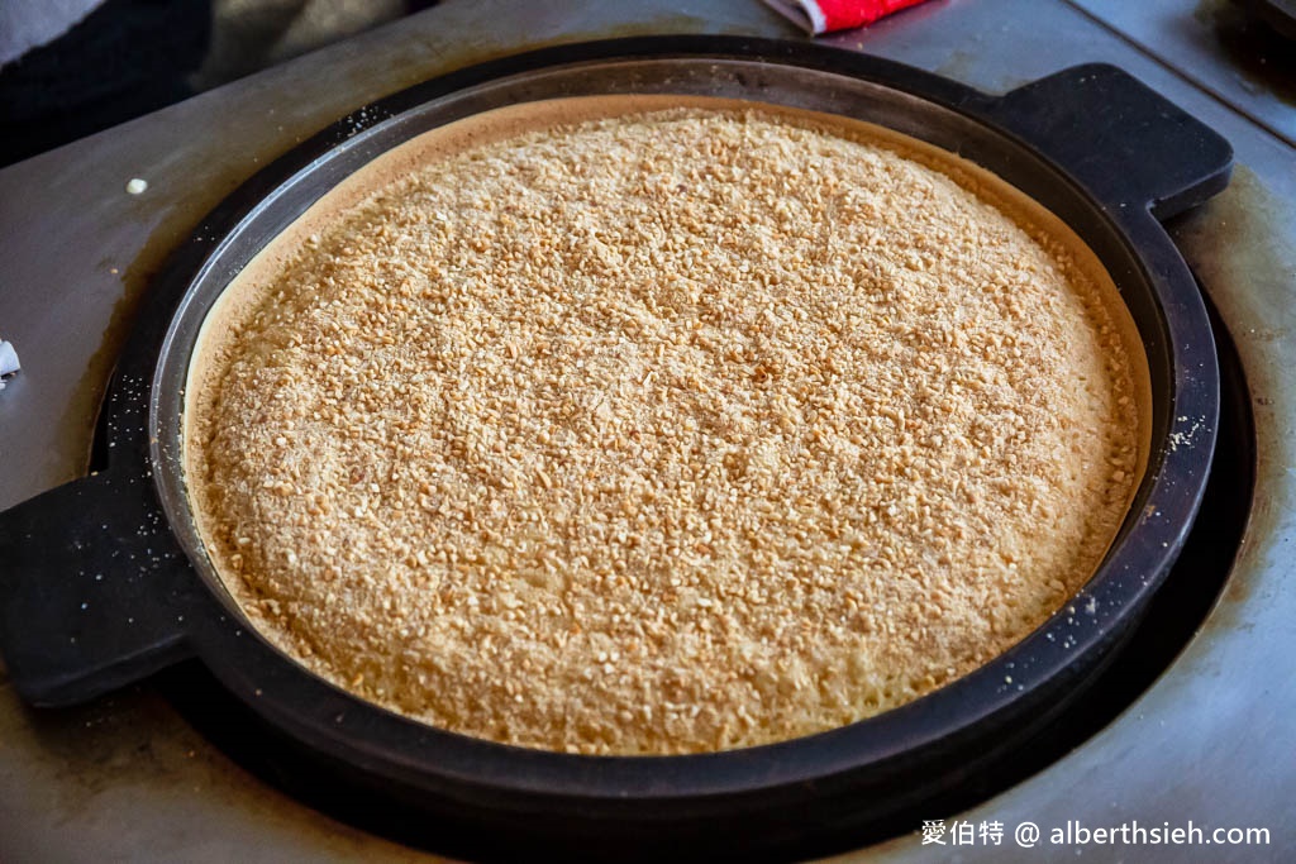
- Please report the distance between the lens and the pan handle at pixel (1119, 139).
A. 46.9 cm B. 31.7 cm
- A
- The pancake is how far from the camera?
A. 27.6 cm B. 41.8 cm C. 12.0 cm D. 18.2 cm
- B
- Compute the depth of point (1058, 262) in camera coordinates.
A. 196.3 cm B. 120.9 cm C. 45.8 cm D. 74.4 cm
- C
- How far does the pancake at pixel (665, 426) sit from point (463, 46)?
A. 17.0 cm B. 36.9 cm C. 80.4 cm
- A
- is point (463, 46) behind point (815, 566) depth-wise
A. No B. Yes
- B
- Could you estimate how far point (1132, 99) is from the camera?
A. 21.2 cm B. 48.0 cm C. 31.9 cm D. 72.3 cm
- B
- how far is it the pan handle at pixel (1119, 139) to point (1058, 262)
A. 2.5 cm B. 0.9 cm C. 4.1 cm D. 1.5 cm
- C
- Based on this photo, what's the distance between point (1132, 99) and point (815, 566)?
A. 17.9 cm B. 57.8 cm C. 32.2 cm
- A
